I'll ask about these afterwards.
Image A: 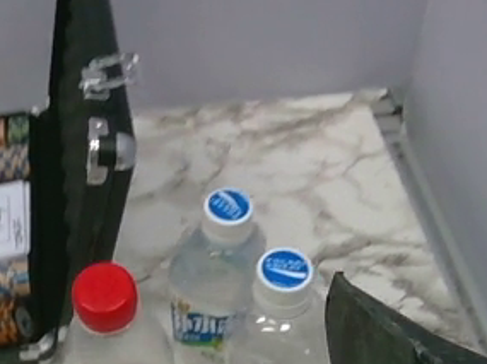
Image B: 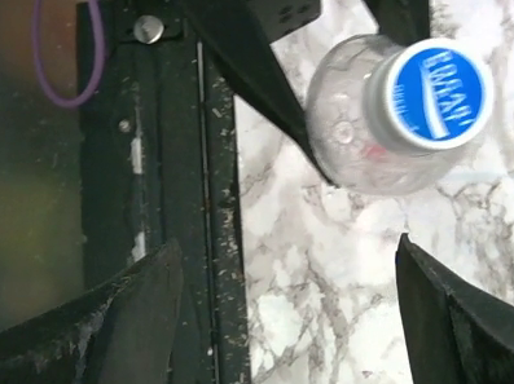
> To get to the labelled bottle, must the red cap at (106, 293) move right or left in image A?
right
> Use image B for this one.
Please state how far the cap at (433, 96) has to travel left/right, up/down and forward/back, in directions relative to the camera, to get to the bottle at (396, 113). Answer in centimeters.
left 0.9 centimetres; down 0.4 centimetres; back 0.0 centimetres
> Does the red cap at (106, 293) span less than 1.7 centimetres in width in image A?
nope
